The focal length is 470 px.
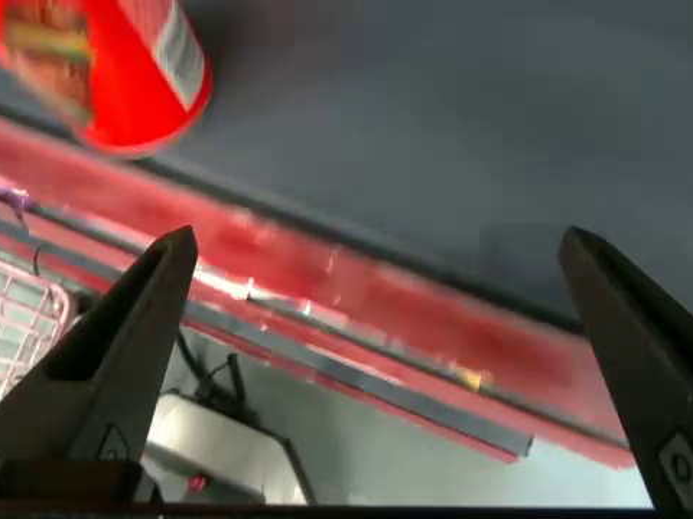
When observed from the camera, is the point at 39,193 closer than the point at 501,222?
No

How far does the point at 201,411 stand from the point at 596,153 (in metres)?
0.868

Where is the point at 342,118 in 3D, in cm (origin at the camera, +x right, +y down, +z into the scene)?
(-0.2, -6.0, 20.4)

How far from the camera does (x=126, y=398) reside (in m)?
0.084

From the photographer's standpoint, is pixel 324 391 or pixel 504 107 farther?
pixel 324 391

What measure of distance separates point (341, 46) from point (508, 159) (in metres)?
0.091

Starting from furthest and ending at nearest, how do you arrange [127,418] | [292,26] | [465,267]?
1. [292,26]
2. [465,267]
3. [127,418]

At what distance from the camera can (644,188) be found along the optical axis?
0.630 feet

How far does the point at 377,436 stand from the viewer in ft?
3.358

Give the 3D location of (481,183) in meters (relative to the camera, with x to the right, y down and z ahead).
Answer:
(0.055, -0.031, 0.193)

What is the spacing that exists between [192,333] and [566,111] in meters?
1.010

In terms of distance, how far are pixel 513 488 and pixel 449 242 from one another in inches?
38.85

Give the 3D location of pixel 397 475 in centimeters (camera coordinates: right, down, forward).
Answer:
(10.8, 46.0, 101.1)

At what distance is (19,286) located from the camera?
1.124 m

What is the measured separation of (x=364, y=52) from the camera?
21.5cm

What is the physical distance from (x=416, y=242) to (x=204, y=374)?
3.074 feet

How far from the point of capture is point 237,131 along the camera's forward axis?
0.202 m

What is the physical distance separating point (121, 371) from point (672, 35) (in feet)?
0.845

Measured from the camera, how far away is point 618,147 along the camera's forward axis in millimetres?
198

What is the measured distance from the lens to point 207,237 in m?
0.201

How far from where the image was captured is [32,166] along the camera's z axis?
0.698 ft

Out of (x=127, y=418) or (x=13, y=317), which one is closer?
(x=127, y=418)

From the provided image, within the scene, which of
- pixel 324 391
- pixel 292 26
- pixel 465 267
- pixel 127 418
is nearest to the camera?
pixel 127 418
